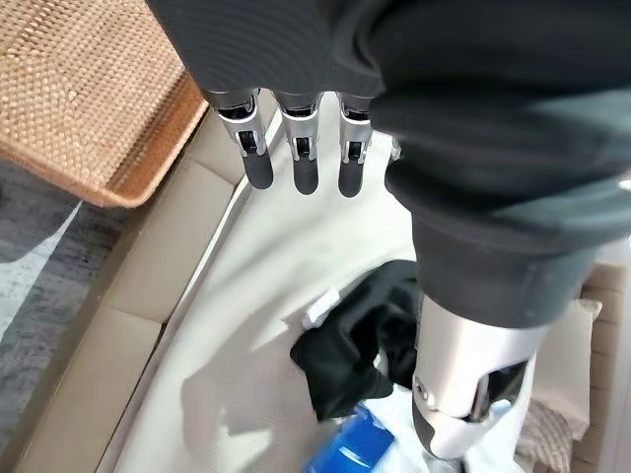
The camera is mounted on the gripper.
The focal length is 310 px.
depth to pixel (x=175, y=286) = 41.8 cm.
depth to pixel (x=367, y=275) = 40.1 cm.
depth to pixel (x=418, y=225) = 6.1 cm.
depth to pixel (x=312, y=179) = 17.9 cm.
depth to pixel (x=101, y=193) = 34.4 cm.
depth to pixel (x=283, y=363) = 37.3 cm.
